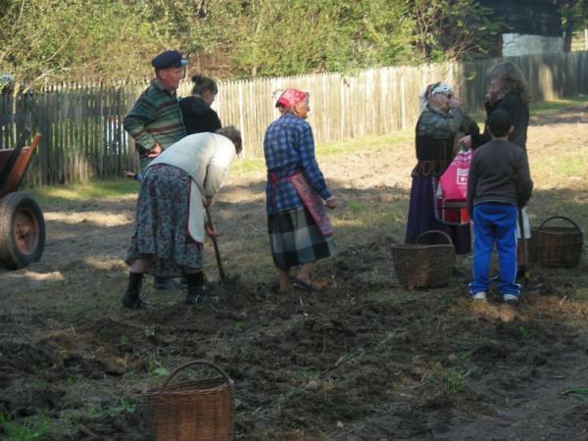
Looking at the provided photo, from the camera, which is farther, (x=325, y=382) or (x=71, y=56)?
(x=71, y=56)

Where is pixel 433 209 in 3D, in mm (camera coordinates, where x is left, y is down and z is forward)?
(-1210, -98, 9656)

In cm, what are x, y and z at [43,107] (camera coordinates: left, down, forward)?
(410, -185, 1823)

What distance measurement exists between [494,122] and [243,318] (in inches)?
93.0

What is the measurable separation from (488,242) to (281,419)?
326cm

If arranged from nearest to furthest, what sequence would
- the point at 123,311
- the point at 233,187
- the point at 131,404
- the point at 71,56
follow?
the point at 131,404 < the point at 123,311 < the point at 233,187 < the point at 71,56

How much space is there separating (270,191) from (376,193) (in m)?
7.03

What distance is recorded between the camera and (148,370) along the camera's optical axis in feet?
22.3

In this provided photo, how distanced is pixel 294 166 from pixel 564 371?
3.06 metres

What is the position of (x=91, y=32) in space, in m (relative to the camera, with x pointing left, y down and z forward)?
(3.95, -3.66, 21.75)

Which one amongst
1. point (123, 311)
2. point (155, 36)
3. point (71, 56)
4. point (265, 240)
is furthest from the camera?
point (155, 36)

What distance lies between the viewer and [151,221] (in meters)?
8.41

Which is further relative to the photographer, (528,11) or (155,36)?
(528,11)

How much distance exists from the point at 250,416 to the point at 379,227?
7.21m

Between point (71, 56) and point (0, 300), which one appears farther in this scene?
point (71, 56)

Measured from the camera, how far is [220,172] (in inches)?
335

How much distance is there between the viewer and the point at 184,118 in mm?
9719

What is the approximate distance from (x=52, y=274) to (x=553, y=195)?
23.1 feet

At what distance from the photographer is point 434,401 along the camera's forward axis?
6031 mm

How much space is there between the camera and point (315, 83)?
25.1 meters

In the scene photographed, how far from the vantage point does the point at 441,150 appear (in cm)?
952

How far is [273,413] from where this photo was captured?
581 cm

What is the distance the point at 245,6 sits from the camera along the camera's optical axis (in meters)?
27.2
